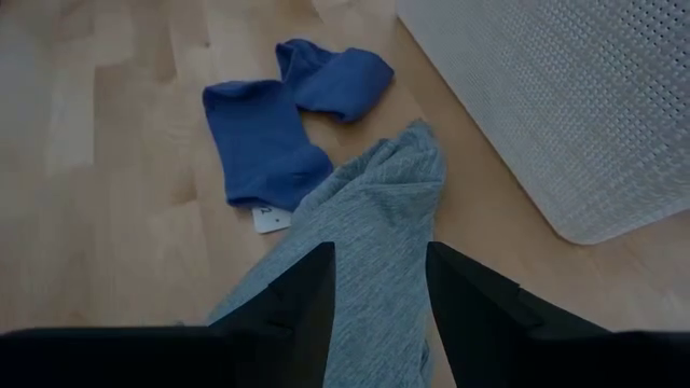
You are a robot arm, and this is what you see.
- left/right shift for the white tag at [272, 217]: left by 0.072 m
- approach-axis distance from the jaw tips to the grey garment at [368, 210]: 0.113 m
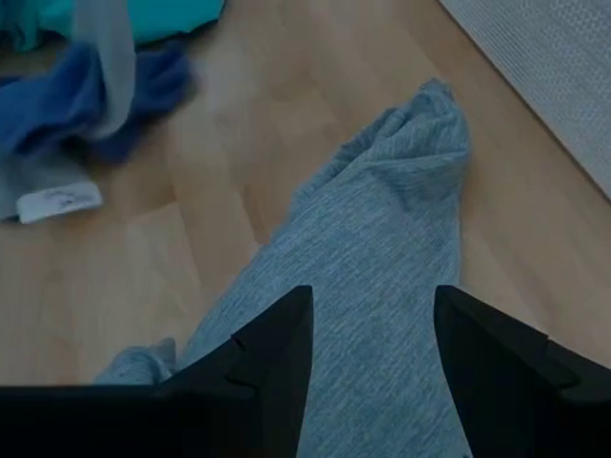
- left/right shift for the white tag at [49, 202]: left by 0.218 m
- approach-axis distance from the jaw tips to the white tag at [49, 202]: 0.189 m
